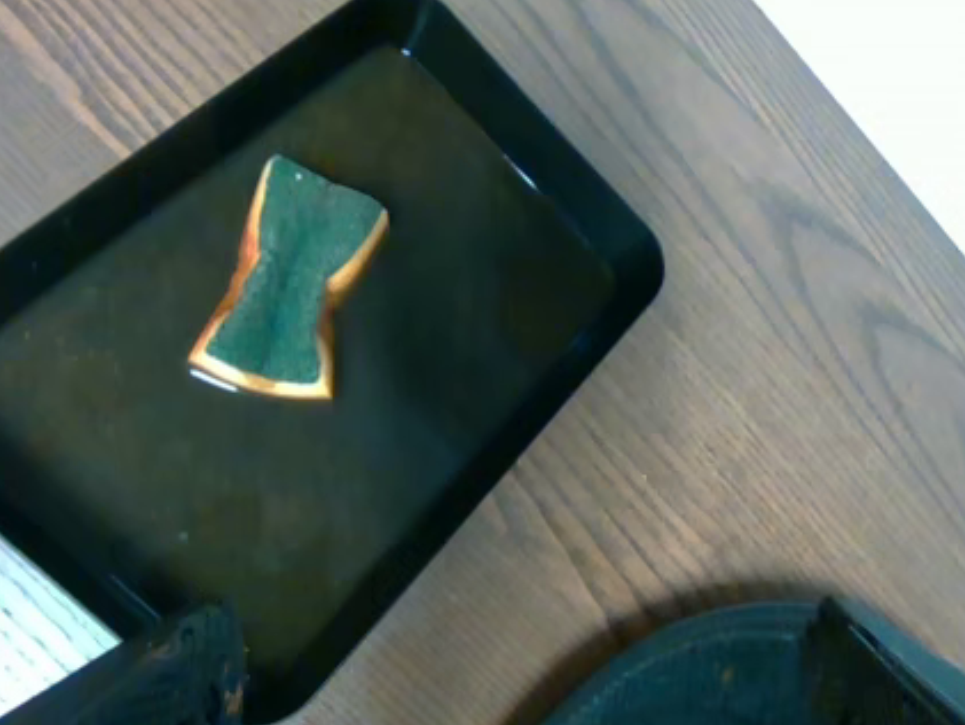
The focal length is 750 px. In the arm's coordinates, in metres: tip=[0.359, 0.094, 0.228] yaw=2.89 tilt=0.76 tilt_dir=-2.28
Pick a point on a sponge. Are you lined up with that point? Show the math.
Sponge: at (317, 223)
Where the gripper would land if it went straight down: (301, 560)
Error right in the image ≈ -0.007 m (measured parallel to the ground, though from here the point appears right of the landing spot)
Error up in the image ≈ 0.135 m
Image right, in the arm's axes = (cos(yaw), sin(yaw)) = (cos(2.89), sin(2.89)) = (-0.969, 0.249)
Image up, in the arm's axes = (-sin(yaw), cos(yaw)) = (-0.249, -0.969)
Move = error right · image right + error up · image up = -0.007 · (-0.969, 0.249) + 0.135 · (-0.249, -0.969) = (-0.027, -0.133) m
Target = tip + move = (0.359, 0.094) + (-0.027, -0.133) = (0.332, -0.039) m
Distance to move = √((-0.027)² + (-0.133)²) = 0.136 m
Lined up (within 0.02 m)? 0.136 ≥ 0.02, so no
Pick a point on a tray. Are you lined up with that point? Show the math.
Tray: at (184, 494)
Where the gripper would land if it went straight down: (301, 560)
Error right in the image ≈ -0.047 m
Error up in the image ≈ 0.025 m
Image right, in the arm's axes = (cos(yaw), sin(yaw)) = (cos(2.89), sin(2.89)) = (-0.969, 0.249)
Image up, in the arm's axes = (-sin(yaw), cos(yaw)) = (-0.249, -0.969)
Move = error right · image right + error up · image up = -0.047 · (-0.969, 0.249) + 0.025 · (-0.249, -0.969) = (0.039, -0.036) m
Target = tip + move = (0.359, 0.094) + (0.039, -0.036) = (0.398, 0.058) m
Distance to move = √(0.039² + (-0.036)²) = 0.053 m
Lined up (within 0.02 m)? 0.053 ≥ 0.02, so no
